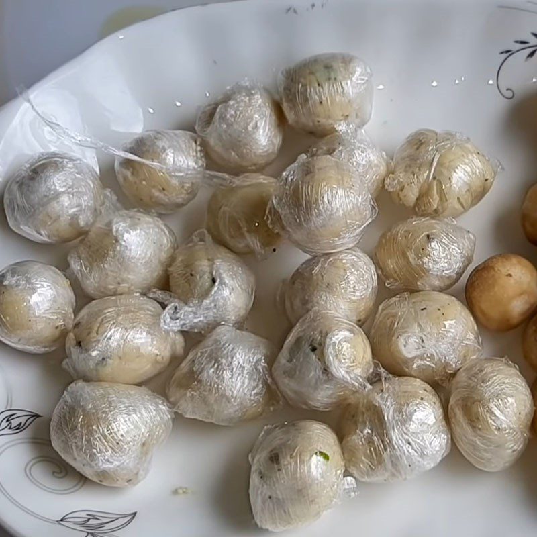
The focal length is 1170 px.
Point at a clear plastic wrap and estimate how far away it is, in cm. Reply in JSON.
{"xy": [109, 430], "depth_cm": 38.1}
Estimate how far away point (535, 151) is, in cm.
43.4
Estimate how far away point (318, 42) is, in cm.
44.5
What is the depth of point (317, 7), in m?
0.440
